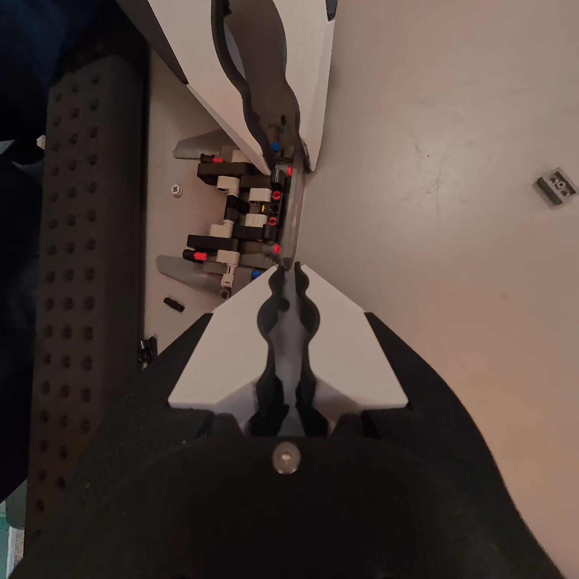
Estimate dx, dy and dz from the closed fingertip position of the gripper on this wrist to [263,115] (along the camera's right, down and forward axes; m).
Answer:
(-0.019, -0.106, 0.017)

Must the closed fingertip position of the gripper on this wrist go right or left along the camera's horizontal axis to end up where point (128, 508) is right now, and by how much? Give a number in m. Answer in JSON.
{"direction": "left", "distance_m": 0.029}

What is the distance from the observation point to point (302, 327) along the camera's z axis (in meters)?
0.153

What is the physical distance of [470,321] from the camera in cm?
12.6

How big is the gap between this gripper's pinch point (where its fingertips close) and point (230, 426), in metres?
0.107

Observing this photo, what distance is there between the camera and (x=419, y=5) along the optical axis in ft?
0.468

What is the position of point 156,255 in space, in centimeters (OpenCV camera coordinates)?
(-10.4, -2.6, 19.0)

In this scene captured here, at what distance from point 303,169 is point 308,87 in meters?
0.043

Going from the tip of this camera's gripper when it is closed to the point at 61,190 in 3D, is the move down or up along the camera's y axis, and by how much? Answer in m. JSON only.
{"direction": "up", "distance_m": 0.064}

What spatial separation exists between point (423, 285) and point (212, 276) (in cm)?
13.3

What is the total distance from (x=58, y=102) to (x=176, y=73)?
17.5 centimetres

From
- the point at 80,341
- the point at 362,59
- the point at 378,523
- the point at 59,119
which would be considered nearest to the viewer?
the point at 378,523

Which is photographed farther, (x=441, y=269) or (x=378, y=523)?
(x=441, y=269)

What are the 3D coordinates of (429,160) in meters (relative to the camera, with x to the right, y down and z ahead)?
(0.079, -0.072, 0.137)

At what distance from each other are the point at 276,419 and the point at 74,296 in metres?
0.173

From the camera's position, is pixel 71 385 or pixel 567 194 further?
pixel 71 385

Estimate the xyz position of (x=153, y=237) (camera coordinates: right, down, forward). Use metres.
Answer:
(-0.107, -0.041, 0.192)

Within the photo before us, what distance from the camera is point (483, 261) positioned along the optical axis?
126mm

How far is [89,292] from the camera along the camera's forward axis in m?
0.177

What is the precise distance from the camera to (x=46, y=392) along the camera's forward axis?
0.187 meters

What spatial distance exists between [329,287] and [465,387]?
9.0cm

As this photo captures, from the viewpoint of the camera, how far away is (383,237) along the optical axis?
142 millimetres

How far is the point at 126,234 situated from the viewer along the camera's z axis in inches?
7.10

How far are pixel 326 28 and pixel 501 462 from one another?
0.695 ft

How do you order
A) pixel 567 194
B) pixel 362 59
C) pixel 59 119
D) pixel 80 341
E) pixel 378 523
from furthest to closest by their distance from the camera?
pixel 59 119
pixel 80 341
pixel 362 59
pixel 567 194
pixel 378 523

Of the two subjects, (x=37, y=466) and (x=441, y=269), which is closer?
(x=441, y=269)

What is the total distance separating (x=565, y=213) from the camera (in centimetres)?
11.7
